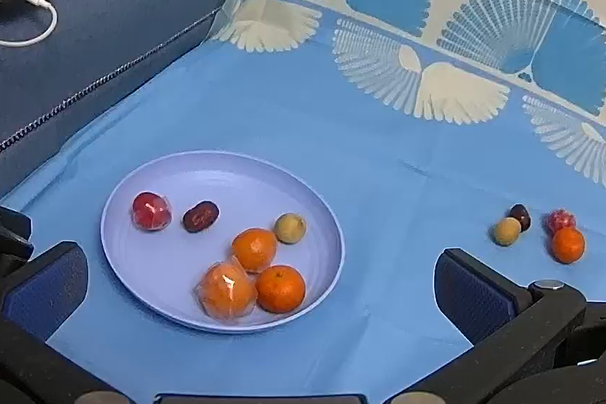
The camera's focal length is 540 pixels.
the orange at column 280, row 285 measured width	3.6 cm
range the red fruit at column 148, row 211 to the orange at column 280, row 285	12.5 cm
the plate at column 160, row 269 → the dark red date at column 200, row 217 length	5.9 cm
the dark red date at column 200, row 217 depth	44.9 cm
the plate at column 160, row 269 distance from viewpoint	41.3 cm
